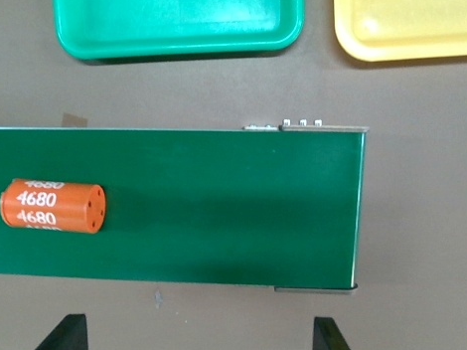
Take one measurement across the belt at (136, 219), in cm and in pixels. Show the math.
Real size ≈ 14.7 cm
Endpoints: (136, 279), (137, 129)
Apparent size = √((137 − 136)² + (279 − 129)²) = 150 px
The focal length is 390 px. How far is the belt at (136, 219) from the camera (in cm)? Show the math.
Depth = focal length × real size / apparent size = 390 × 14.7 / 150 = 38.2 cm
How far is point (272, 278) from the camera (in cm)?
37.3
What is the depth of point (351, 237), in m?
0.364
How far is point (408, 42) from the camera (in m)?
0.381
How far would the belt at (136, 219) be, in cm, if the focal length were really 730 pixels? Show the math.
Depth = focal length × real size / apparent size = 730 × 14.7 / 150 = 71.5 cm
